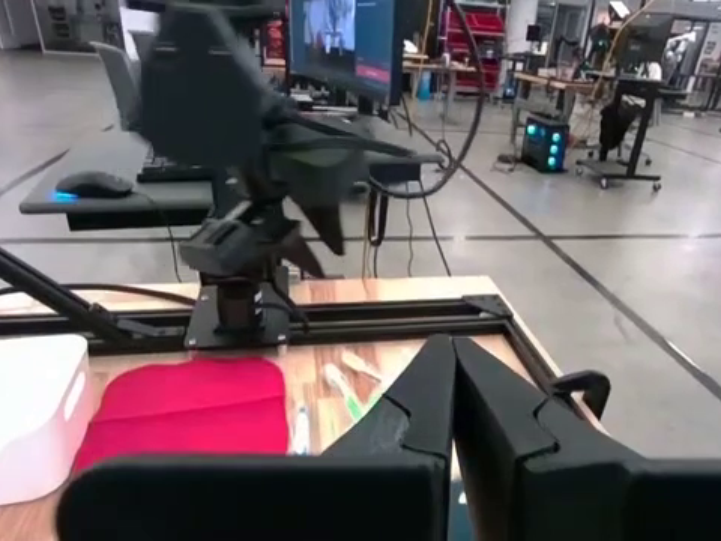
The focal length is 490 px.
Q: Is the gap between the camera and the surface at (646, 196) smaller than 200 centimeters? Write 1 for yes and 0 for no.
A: 0
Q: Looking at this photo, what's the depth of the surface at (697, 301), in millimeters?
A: I'd estimate 2523 millimeters.
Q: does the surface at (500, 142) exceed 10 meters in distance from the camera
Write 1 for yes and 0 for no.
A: 0
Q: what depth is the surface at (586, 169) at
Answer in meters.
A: Roughly 4.700 meters.
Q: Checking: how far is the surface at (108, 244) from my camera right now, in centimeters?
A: The camera is 279.6 centimeters from the surface at (108, 244).
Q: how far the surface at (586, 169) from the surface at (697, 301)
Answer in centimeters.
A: I'd say 251.4 centimeters.
